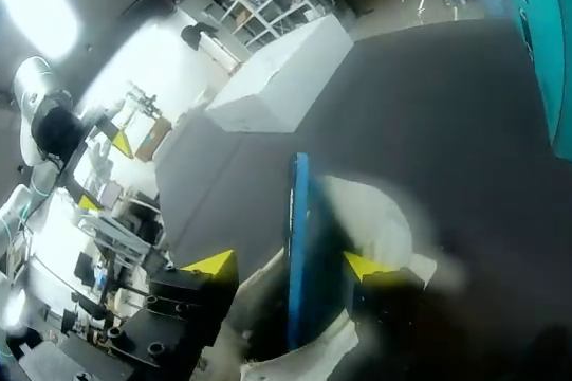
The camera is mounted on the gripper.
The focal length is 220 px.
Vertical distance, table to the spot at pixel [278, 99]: 6.3 cm
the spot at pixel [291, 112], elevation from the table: 2.7 cm
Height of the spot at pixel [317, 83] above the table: 1.8 cm
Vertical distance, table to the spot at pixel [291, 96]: 4.6 cm
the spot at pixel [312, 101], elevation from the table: 0.0 cm
